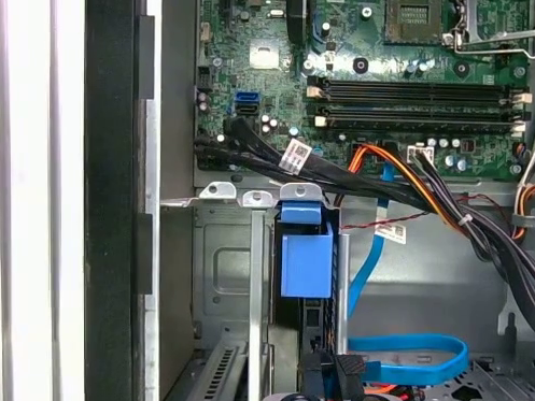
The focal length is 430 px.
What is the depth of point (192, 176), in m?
0.318
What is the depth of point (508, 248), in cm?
25.0
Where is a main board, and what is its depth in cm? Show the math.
Location: (323, 47)
Edge pixels: (199, 53), (526, 63)
Apparent size = √((526 − 199)² + (63 − 53)²) = 327 px
Actual size ≈ 24.3 cm
Depth = focal length × actual size ÷ apparent size = 430 × 24.3 ÷ 327 = 32.0 cm
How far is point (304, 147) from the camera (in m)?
0.242
